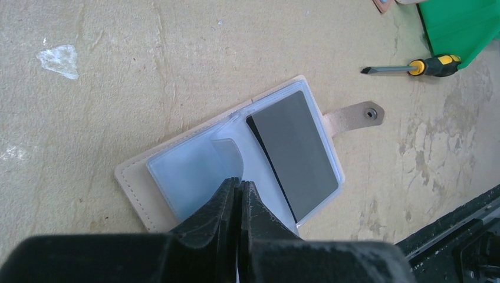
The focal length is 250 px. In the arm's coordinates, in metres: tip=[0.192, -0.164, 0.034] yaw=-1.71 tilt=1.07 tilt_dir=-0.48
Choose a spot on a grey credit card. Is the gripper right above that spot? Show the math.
Grey credit card: at (282, 125)
Going straight down, the gripper lands at: (221, 183)
Gap right in the image ≈ 0.041 m
Gap up in the image ≈ 0.042 m
Image right, in the arm's axes = (cos(yaw), sin(yaw)) = (cos(-1.71), sin(-1.71)) = (-0.139, -0.990)
Image up, in the arm's axes = (-sin(yaw), cos(yaw)) = (0.990, -0.139)
Move = gap right × image right + gap up × image up = 0.041 × (-0.139, -0.990) + 0.042 × (0.990, -0.139) = (0.036, -0.046) m
Goal = tip + move = (0.192, -0.164) + (0.036, -0.046) = (0.228, -0.210) m
Distance to move = √(0.036² + (-0.046)²) = 0.058 m
Lined up (within 0.02 m)? 0.058 ≥ 0.02, so no
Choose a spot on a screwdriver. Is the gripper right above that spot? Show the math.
Screwdriver: at (440, 66)
Going straight down, the gripper lands at: (221, 183)
Gap right in the image ≈ 0.285 m
Gap up in the image ≈ 0.145 m
Image right, in the arm's axes = (cos(yaw), sin(yaw)) = (cos(-1.71), sin(-1.71)) = (-0.139, -0.990)
Image up, in the arm's axes = (-sin(yaw), cos(yaw)) = (0.990, -0.139)
Move = gap right × image right + gap up × image up = 0.285 × (-0.139, -0.990) + 0.145 × (0.990, -0.139) = (0.104, -0.302) m
Goal = tip + move = (0.192, -0.164) + (0.104, -0.302) = (0.296, -0.466) m
Distance to move = √(0.104² + (-0.302)²) = 0.319 m
Lined up (within 0.02 m)? 0.319 ≥ 0.02, so no
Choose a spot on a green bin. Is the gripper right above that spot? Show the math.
Green bin: at (460, 20)
Going straight down, the gripper lands at: (221, 183)
Gap right in the image ≈ 0.295 m
Gap up in the image ≈ 0.198 m
Image right, in the arm's axes = (cos(yaw), sin(yaw)) = (cos(-1.71), sin(-1.71)) = (-0.139, -0.990)
Image up, in the arm's axes = (-sin(yaw), cos(yaw)) = (0.990, -0.139)
Move = gap right × image right + gap up × image up = 0.295 × (-0.139, -0.990) + 0.198 × (0.990, -0.139) = (0.155, -0.320) m
Goal = tip + move = (0.192, -0.164) + (0.155, -0.320) = (0.347, -0.484) m
Distance to move = √(0.155² + (-0.320)²) = 0.356 m
Lined up (within 0.02 m)? 0.356 ≥ 0.02, so no
